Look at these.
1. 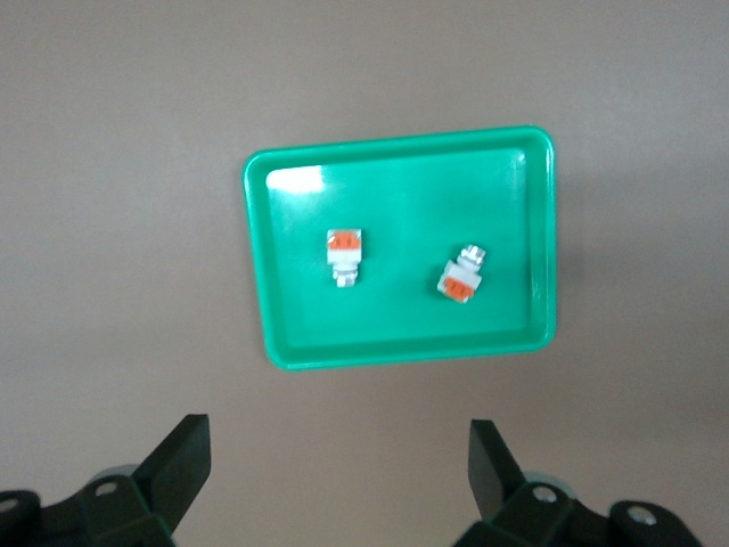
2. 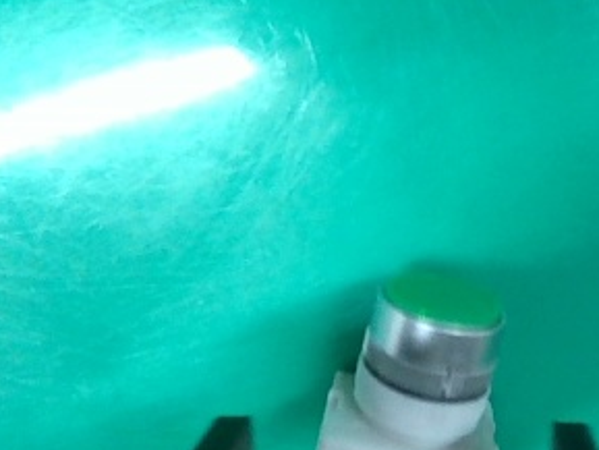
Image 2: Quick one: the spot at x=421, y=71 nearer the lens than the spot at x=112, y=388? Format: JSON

{"estimate": true}

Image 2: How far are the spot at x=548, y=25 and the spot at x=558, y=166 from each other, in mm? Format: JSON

{"estimate_mm": 31}

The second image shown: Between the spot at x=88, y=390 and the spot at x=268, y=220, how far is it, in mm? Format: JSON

{"estimate_mm": 58}

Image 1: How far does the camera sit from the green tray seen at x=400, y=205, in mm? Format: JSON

{"estimate_mm": 506}

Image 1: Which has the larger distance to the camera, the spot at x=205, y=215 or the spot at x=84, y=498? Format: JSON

{"estimate": "spot at x=205, y=215"}

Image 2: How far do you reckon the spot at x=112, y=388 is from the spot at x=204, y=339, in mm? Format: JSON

{"estimate_mm": 24}

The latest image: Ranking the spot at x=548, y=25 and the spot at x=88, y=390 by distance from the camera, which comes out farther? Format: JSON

{"estimate": "spot at x=88, y=390"}

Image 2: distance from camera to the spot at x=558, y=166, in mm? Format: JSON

{"estimate_mm": 169}

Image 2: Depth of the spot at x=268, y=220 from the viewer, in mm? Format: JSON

{"estimate_mm": 181}

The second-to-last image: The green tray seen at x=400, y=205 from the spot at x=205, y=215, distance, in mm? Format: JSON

{"estimate_mm": 224}

